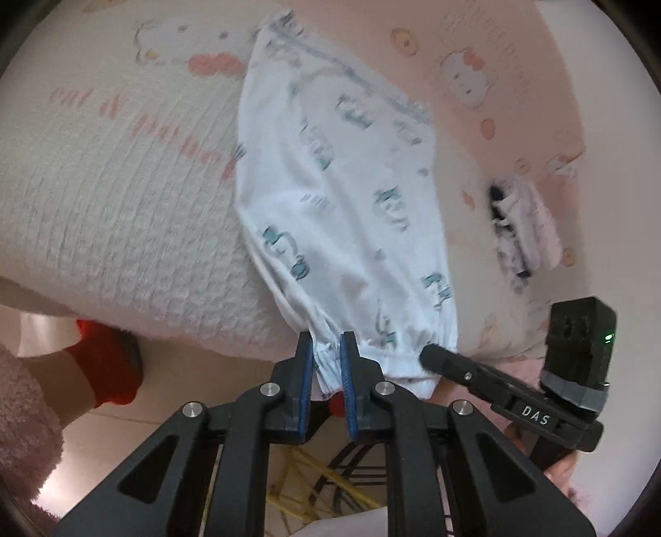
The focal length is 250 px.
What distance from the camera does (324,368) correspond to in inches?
4.39

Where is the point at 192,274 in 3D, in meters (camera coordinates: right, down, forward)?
(-0.071, -0.001, 0.120)

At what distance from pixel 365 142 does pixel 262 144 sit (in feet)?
0.346

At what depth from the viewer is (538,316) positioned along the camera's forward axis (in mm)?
530

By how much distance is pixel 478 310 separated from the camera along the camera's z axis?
1.041 ft

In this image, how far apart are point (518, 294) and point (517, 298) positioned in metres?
0.015

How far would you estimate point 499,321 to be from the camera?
1.232ft

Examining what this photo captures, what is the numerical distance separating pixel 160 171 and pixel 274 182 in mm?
69

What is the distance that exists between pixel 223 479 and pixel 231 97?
209 mm

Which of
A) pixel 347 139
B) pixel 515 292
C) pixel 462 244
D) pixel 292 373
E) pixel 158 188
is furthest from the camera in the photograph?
pixel 515 292

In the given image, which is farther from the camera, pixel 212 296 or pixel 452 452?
pixel 212 296

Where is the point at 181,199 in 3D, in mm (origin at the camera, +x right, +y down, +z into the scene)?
(-81, -43, 119)

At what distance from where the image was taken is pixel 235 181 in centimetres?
13.3

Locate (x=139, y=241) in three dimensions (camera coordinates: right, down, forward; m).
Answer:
(-0.096, -0.018, 0.103)

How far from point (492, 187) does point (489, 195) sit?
1.21 inches

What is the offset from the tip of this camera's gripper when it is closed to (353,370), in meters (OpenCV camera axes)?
(0.009, -0.003, -0.049)

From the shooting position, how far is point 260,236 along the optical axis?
12.5cm

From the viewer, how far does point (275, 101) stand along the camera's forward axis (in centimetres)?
14.9

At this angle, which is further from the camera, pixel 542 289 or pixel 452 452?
pixel 542 289

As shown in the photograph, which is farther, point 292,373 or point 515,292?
point 515,292

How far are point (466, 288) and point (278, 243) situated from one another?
0.272 metres

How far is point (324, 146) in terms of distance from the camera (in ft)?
0.565

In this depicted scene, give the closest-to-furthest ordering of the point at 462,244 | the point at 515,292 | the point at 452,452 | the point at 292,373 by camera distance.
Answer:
the point at 452,452, the point at 292,373, the point at 462,244, the point at 515,292

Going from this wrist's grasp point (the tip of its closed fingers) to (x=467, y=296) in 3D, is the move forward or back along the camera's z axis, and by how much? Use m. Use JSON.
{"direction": "forward", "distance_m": 0.168}

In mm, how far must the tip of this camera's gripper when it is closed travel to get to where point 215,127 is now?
152

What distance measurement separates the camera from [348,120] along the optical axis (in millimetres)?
193

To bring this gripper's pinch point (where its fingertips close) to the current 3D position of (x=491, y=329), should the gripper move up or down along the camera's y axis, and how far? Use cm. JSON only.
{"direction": "down", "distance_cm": 5.2}
